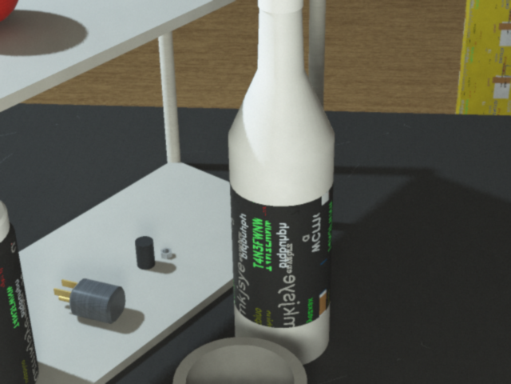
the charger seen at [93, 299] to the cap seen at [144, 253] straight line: 0.080 meters
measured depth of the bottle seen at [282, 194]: 0.708 meters
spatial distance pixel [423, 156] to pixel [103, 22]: 0.465 meters
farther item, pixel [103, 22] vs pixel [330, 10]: pixel [330, 10]
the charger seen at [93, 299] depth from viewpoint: 0.816 meters
